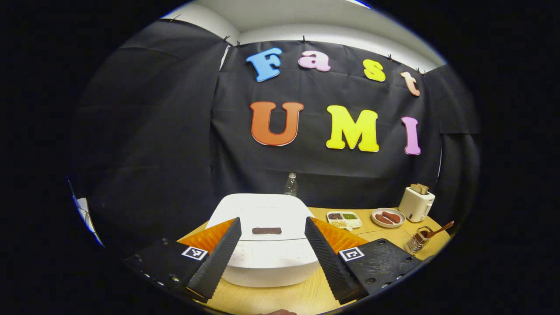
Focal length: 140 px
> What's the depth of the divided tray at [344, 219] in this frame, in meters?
0.509 m
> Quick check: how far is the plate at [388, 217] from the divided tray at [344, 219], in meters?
0.239 m
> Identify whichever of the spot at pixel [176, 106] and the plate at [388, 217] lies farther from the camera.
the spot at pixel [176, 106]
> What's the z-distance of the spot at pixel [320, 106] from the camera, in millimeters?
725 mm
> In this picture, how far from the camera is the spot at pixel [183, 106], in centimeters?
58.0 cm
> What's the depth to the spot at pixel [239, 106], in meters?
0.769 m
